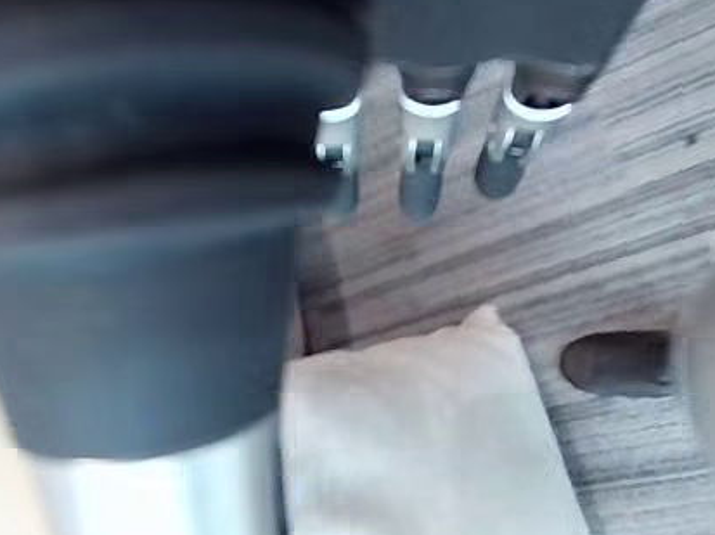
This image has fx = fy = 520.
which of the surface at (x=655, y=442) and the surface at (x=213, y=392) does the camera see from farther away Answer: The surface at (x=655, y=442)
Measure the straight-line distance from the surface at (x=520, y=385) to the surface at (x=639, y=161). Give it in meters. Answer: 0.261 m
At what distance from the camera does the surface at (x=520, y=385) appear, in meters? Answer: 0.503 m
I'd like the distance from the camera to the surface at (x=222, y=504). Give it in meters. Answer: 0.071 m
